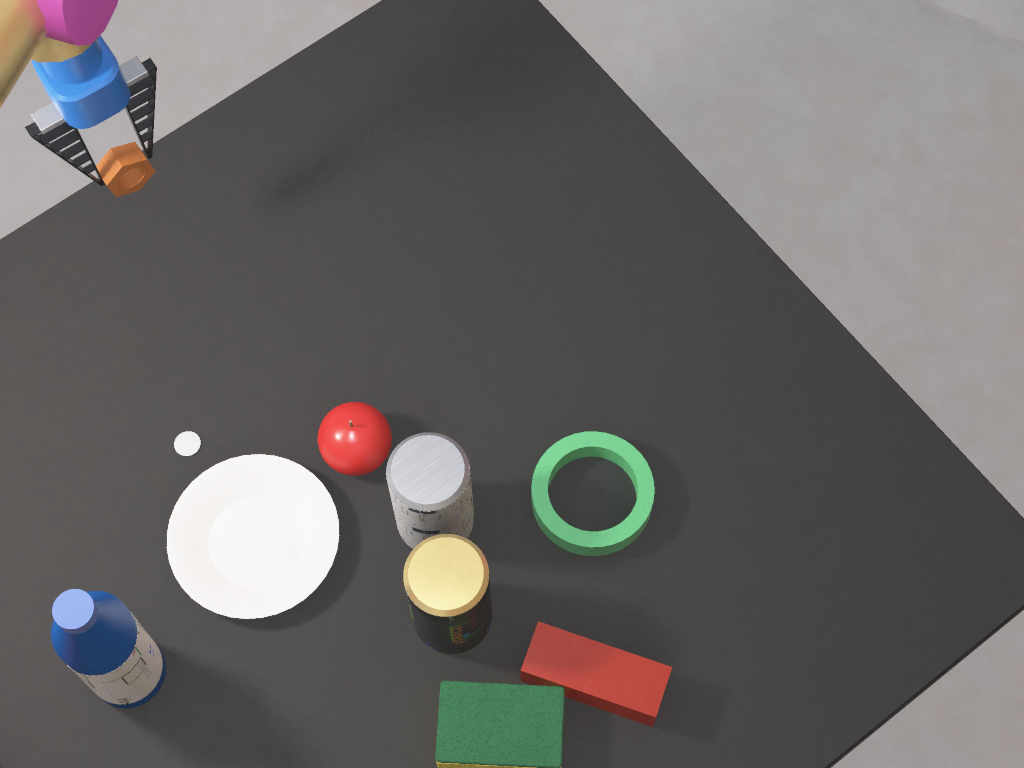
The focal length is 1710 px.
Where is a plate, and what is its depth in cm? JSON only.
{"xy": [252, 536], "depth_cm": 144.2}
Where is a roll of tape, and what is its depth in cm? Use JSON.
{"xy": [604, 450], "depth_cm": 145.4}
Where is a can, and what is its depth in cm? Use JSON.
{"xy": [430, 488], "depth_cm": 133.2}
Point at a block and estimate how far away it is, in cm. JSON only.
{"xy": [596, 673], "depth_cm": 136.0}
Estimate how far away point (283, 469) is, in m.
1.45
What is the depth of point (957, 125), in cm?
255.1
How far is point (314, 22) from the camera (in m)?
2.63
